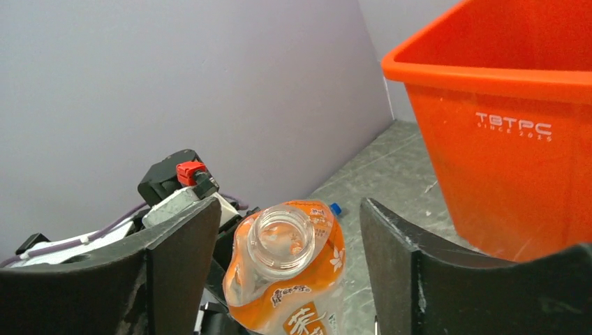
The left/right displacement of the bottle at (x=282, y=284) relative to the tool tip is 3mm to the left.
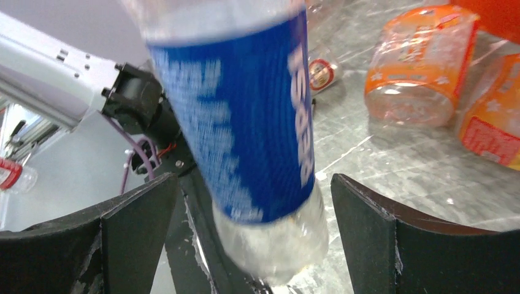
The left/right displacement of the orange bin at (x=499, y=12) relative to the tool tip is 298mm to the right.
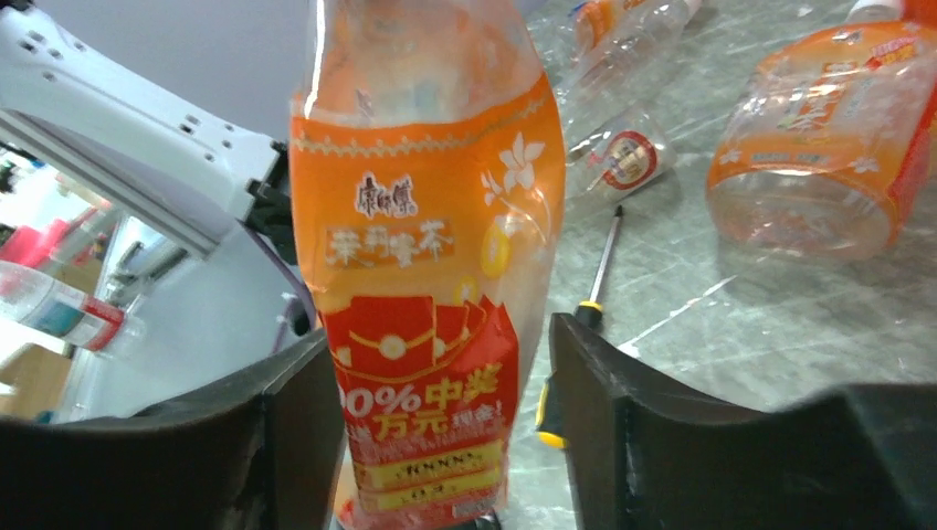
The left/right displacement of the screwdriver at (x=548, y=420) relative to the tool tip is 50mm to the right.
